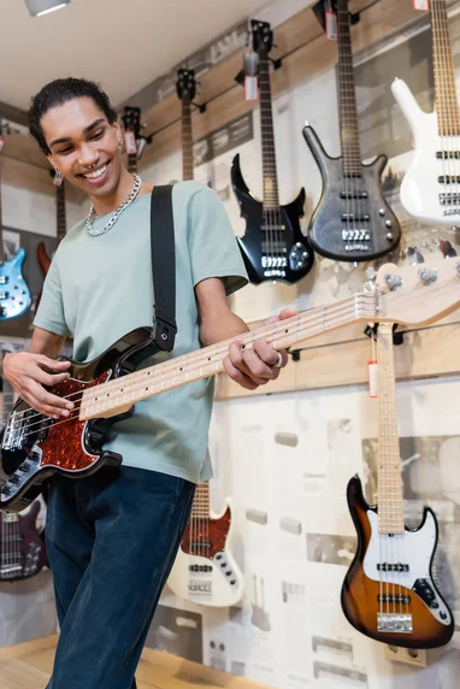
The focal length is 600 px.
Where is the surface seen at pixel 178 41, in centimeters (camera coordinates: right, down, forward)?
(-20, -120, 240)

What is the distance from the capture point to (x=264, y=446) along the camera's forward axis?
82.1 inches

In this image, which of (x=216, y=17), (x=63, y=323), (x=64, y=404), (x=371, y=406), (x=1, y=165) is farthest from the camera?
(x=1, y=165)

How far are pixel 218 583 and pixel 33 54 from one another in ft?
7.02

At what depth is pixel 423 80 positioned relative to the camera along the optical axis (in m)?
1.77

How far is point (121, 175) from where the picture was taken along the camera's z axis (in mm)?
1235

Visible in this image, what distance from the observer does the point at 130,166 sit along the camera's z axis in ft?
8.28

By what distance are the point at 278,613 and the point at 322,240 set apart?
120 centimetres

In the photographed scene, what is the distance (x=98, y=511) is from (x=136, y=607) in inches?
6.6

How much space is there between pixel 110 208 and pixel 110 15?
54.3 inches

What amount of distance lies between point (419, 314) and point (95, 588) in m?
0.63

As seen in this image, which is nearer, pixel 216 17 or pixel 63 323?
pixel 63 323

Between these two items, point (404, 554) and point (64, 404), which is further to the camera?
point (404, 554)

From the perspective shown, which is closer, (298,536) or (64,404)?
(64,404)

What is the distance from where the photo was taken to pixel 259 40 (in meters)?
2.08

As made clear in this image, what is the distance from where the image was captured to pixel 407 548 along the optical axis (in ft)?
5.04

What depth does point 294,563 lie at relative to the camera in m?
1.94

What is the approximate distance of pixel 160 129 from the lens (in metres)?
2.62

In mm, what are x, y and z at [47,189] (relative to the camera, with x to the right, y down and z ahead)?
(-896, -760, 2971)

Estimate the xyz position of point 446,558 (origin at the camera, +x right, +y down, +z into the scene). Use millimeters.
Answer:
(570, 564, 1589)

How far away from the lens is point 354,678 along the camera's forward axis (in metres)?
1.74

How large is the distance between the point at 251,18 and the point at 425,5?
824 mm

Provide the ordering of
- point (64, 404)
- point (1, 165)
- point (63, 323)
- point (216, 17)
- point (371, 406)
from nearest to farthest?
point (64, 404) → point (63, 323) → point (371, 406) → point (216, 17) → point (1, 165)
